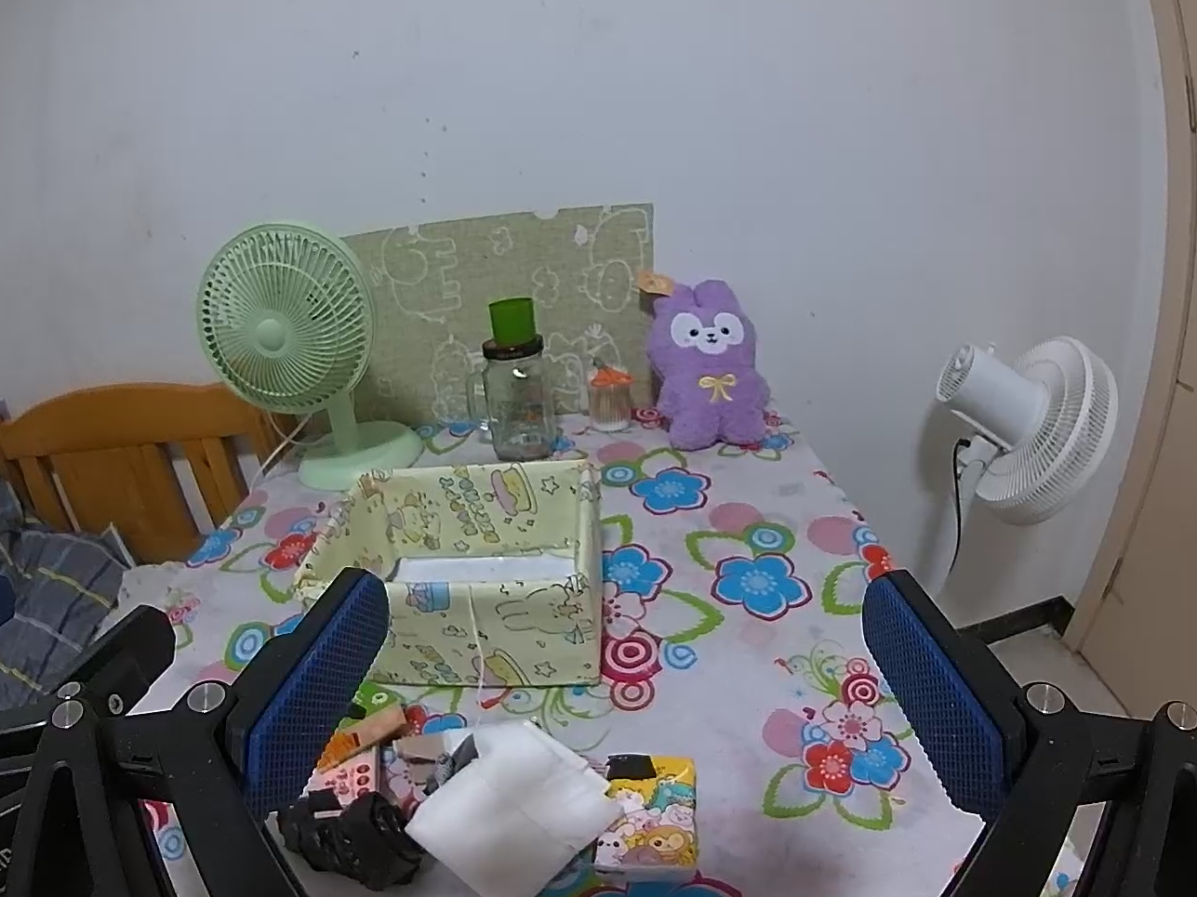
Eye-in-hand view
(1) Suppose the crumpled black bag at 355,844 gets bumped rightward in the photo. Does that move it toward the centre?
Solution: yes
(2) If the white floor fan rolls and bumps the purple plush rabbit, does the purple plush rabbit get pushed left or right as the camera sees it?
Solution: left
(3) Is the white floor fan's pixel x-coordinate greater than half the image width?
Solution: yes
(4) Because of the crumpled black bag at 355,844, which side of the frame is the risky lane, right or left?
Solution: left
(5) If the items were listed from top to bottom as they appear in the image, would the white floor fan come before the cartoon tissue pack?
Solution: yes
